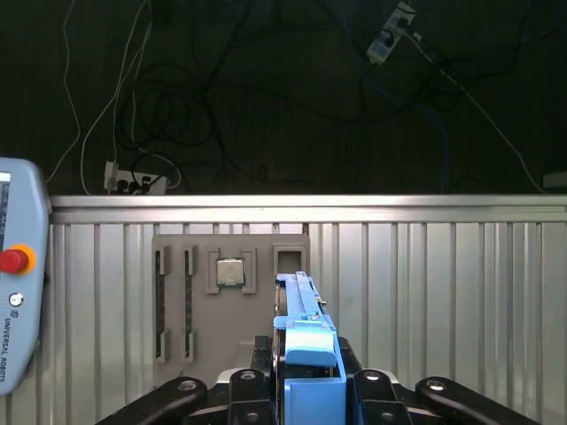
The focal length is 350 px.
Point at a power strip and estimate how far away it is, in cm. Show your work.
Location: (119, 181)
Edge pixels: (104, 176), (165, 192)
Apparent size = sqrt((165 - 104)**2 + (192 - 176)**2) = 63 px
True size ~ 23.1 cm
Depth = focal length * true size / apparent size = 350 * 23.1 / 63 = 128.3 cm
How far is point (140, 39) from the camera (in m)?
1.31
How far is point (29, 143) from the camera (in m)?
1.31
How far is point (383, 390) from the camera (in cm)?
10.3
